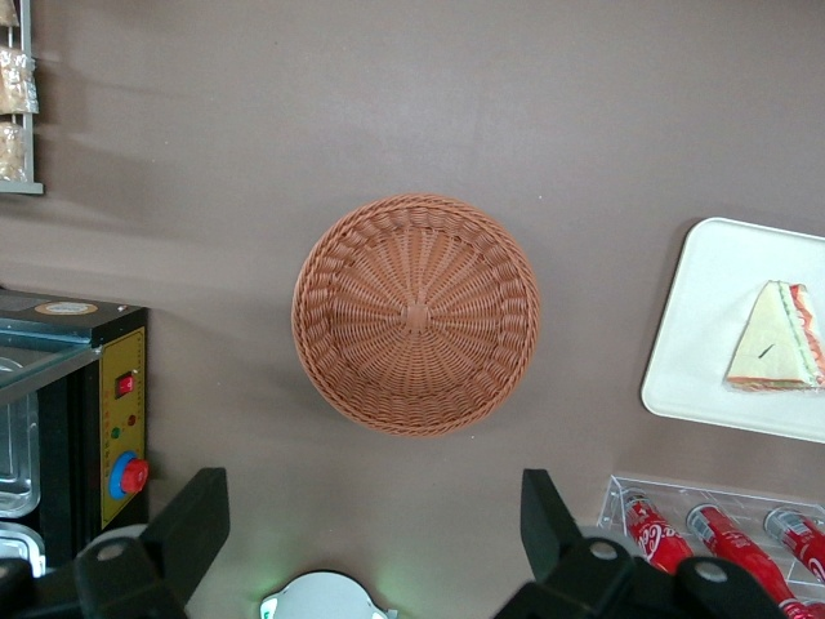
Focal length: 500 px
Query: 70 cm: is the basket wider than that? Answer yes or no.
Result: no
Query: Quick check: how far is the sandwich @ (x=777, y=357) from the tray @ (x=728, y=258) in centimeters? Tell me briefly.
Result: Just about 15.0 cm.
